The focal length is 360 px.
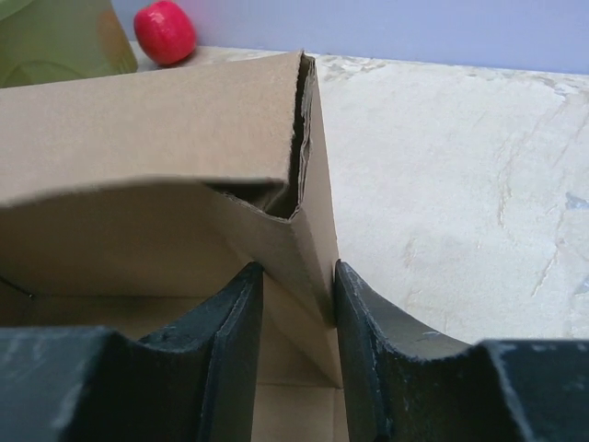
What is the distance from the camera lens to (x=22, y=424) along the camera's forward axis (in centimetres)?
2.9

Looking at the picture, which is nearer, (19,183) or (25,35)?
(19,183)

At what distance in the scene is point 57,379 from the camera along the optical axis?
31 mm

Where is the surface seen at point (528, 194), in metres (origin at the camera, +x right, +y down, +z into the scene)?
(0.181, -0.025, 0.286)

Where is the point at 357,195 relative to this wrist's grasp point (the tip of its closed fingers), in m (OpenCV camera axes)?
(0.049, -0.044, 0.162)

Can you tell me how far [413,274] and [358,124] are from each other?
0.579 ft

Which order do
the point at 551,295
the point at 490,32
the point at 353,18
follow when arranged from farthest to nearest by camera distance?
the point at 353,18 > the point at 490,32 > the point at 551,295

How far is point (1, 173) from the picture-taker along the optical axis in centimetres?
10.5

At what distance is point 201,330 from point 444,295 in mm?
207

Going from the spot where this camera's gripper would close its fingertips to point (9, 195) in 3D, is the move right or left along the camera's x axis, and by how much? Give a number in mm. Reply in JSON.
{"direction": "left", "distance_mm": 81}

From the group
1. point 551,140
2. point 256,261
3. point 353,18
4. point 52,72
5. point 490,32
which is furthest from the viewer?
point 353,18

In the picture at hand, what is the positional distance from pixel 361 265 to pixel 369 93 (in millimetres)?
218

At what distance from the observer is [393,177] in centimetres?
31.8

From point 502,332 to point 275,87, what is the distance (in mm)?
211

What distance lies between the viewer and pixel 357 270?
0.880 ft

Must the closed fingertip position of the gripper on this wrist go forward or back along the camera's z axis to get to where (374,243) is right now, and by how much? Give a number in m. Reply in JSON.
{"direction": "forward", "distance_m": 0.130}

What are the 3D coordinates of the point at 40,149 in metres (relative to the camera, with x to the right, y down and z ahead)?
(-0.078, -0.023, 0.107)

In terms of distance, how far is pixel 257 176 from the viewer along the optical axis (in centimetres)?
8.6

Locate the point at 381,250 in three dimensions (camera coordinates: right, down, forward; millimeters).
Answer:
(61, 18, 275)

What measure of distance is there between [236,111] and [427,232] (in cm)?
21.6

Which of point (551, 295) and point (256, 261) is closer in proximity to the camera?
point (256, 261)

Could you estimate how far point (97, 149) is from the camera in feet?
0.34

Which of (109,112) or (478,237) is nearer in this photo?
(109,112)

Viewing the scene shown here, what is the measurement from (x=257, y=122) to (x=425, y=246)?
0.21 meters

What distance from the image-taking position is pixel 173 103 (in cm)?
10.6

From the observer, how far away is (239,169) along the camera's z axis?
3.45 inches

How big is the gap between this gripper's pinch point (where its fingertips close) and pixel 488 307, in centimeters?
15.6
